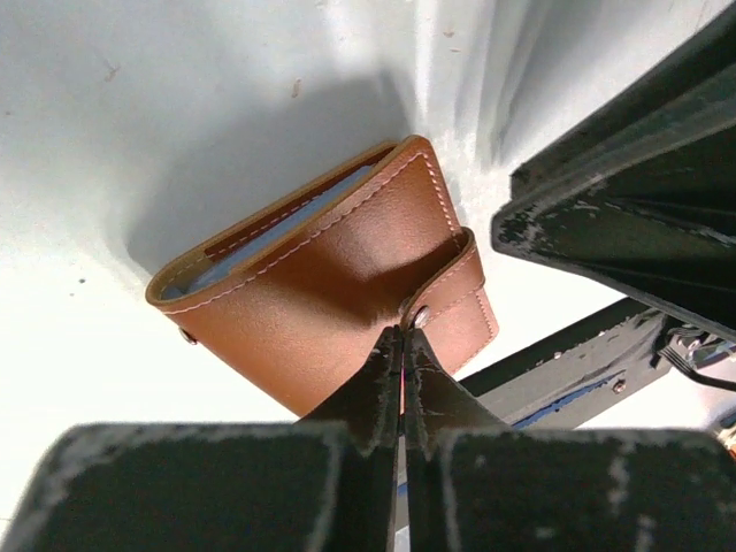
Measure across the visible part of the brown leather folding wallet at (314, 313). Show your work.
Physical size ≈ 8.0 cm
Edges: (225, 362), (469, 230)
Size in the image = √((469 − 225)² + (362 − 230)²) = 277 px
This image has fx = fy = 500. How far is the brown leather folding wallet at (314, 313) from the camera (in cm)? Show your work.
Depth = focal length × physical size / size in the image = 500 × 8.0 / 277 = 14.4 cm
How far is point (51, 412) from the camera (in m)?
0.134
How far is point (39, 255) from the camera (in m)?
0.106
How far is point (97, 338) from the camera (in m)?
0.127
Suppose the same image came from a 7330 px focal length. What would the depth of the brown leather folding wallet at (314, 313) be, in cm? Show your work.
Depth = focal length × physical size / size in the image = 7330 × 8.0 / 277 = 211.7 cm
